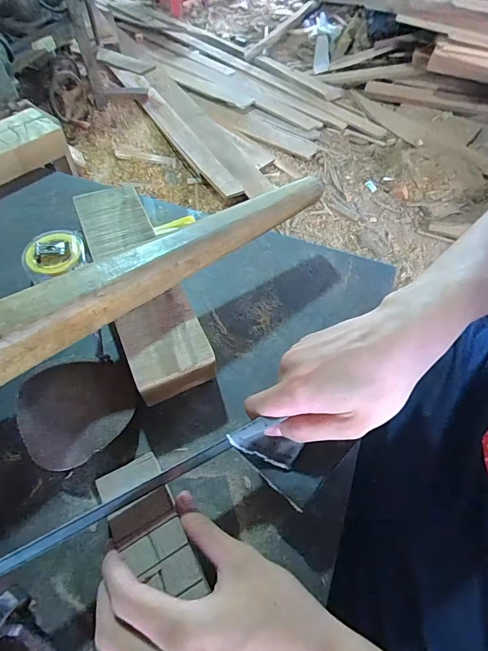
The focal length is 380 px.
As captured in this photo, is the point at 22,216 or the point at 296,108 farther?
the point at 296,108

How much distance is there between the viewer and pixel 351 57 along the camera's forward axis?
2.168 metres

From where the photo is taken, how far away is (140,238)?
1.229 feet

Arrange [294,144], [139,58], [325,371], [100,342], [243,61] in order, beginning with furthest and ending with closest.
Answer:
[243,61]
[139,58]
[294,144]
[100,342]
[325,371]

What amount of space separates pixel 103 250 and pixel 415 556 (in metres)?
0.372

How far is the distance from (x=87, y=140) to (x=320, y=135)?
1123 mm

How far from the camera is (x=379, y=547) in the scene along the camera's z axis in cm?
29.4

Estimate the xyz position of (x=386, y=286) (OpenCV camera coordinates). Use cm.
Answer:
(15.2, -4.1, 40.2)

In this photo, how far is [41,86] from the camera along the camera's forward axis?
5.126 ft

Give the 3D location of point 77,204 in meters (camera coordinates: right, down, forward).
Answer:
(-0.177, -0.129, 0.400)

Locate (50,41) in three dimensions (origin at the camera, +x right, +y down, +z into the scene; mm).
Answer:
(-813, -1195, 1585)

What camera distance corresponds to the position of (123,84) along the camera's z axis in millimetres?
2051

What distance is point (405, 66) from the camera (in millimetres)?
2013

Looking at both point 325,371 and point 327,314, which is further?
point 327,314

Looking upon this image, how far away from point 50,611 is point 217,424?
0.162 meters

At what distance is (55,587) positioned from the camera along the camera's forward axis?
0.250m

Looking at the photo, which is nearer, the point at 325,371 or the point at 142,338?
the point at 325,371

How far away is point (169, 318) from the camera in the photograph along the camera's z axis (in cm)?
32.4

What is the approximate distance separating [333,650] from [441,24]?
224.8 cm

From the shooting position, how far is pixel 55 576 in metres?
0.253

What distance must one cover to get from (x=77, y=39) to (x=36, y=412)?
2.082 m

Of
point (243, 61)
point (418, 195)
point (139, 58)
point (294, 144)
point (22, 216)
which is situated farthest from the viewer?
point (243, 61)

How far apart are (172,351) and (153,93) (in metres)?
2.142
